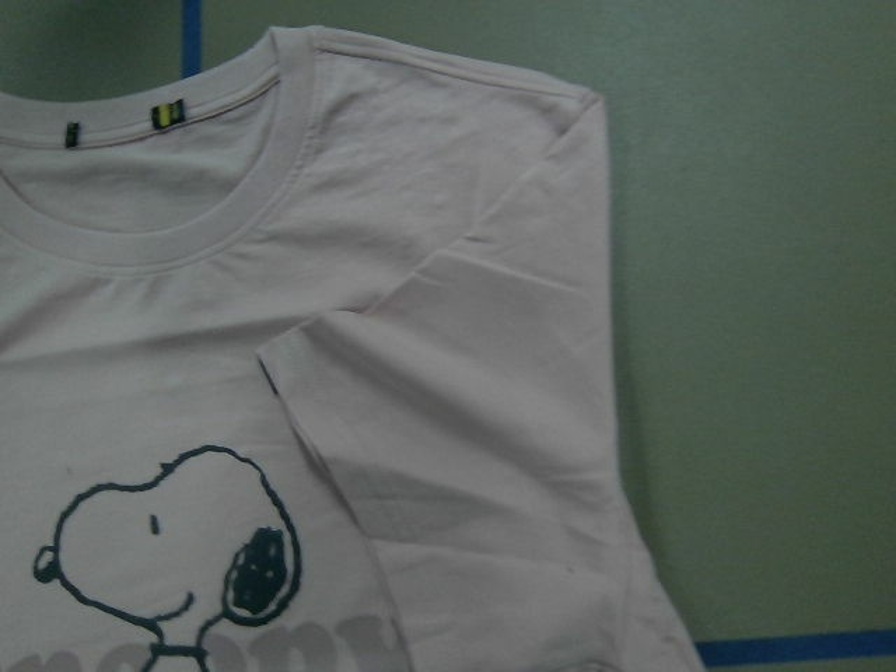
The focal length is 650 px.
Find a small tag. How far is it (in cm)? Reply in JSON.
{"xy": [170, 112], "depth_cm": 31.0}
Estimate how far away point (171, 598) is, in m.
0.28
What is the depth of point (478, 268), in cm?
28.5
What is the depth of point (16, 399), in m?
0.30
